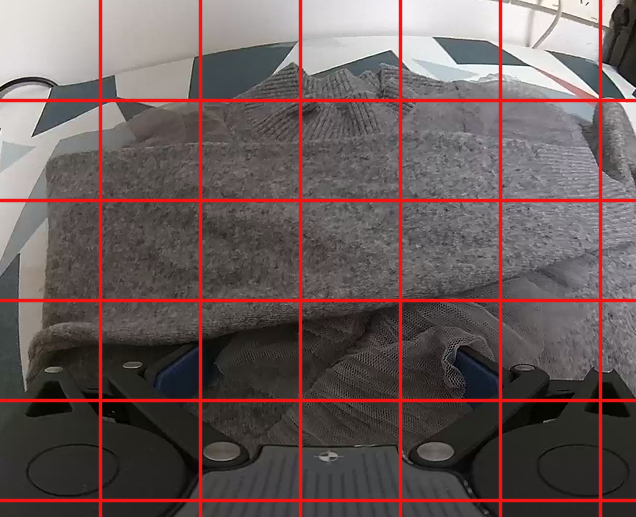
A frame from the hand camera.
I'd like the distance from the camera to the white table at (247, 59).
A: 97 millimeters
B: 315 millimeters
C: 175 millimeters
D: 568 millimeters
B
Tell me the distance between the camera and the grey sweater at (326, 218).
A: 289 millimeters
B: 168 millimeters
B
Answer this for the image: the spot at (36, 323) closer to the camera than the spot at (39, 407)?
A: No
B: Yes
A
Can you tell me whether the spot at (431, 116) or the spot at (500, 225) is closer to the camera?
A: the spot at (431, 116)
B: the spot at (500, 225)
B
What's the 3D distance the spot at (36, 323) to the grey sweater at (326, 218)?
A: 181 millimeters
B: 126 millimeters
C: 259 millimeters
A
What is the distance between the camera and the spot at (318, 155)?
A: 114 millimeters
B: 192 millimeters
B
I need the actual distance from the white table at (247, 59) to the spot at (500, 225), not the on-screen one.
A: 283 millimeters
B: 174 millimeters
A
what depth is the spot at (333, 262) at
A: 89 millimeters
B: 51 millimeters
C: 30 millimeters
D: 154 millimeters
D
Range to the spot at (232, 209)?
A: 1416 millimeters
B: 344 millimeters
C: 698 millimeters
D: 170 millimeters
D
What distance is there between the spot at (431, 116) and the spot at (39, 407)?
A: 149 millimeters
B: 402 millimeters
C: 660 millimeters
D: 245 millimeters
D
